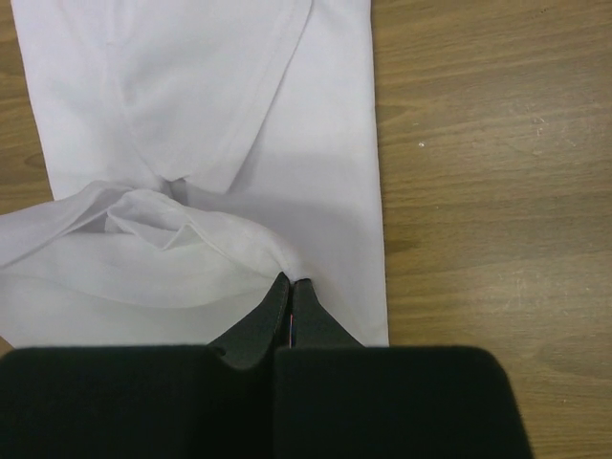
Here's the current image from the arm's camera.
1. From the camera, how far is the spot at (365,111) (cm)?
19.9 cm
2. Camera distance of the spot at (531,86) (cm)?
18.0 cm
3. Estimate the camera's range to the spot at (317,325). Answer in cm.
9.2 cm
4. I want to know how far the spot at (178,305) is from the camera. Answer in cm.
19.0 cm
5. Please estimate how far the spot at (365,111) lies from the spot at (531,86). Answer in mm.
80 mm
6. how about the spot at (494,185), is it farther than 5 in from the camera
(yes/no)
Yes
